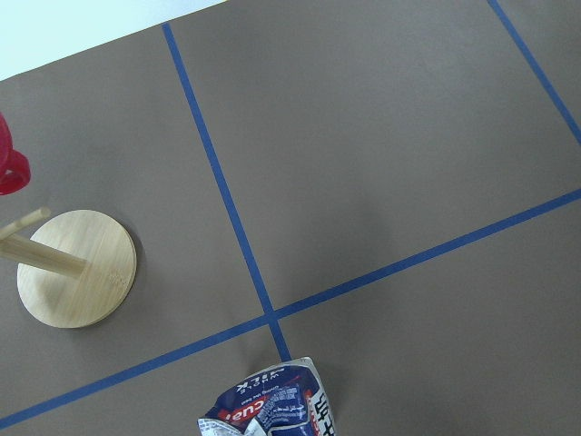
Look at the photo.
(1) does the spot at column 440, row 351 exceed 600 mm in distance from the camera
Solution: No
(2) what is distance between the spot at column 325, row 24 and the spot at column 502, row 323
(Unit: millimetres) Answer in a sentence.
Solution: Measured point to point, the spot at column 325, row 24 and the spot at column 502, row 323 are 402 mm apart.
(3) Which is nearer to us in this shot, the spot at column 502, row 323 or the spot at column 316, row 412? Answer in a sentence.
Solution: Of the spot at column 502, row 323 and the spot at column 316, row 412, the one in front from the camera's view is the spot at column 316, row 412.
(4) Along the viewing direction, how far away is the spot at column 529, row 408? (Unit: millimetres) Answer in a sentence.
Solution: The depth of the spot at column 529, row 408 is 403 mm.
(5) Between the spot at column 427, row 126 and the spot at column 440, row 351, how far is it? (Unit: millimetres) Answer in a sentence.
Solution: The spot at column 440, row 351 and the spot at column 427, row 126 are 247 mm apart.
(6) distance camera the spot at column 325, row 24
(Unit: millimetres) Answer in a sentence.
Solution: The spot at column 325, row 24 lies at roughly 528 mm from the camera.
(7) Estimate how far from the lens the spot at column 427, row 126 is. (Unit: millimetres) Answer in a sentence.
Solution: The spot at column 427, row 126 lies at roughly 485 mm from the camera.
